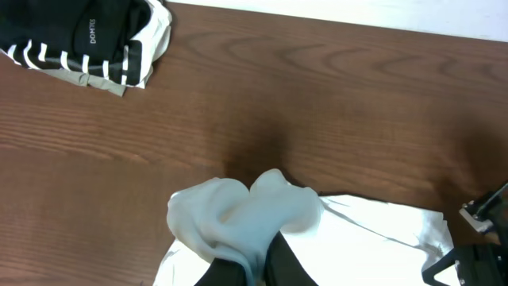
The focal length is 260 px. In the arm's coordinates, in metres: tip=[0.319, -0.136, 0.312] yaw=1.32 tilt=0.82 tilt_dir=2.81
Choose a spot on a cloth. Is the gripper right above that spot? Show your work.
Cloth: at (378, 241)
Where the gripper would land: (237, 238)
Offset right in the picture ≈ 0.209 m
Offset up in the picture ≈ -0.003 m
Picture right, in the arm's axes = (cos(yaw), sin(yaw)) = (cos(1.32), sin(1.32)) = (0.248, 0.969)
Picture up, in the arm's axes = (-sin(yaw), cos(yaw)) = (-0.969, 0.248)
Move = offset right × picture right + offset up × picture up = 0.209 × (0.248, 0.969) + (-0.003) × (-0.969, 0.248) = (0.055, 0.202) m
Goal = tip + move = (0.319, -0.136) + (0.055, 0.202) = (0.374, 0.066) m
Distance to move = √(0.055² + 0.202²) = 0.209 m
Lined up (within 0.02 m)? 0.209 ≥ 0.02, so no
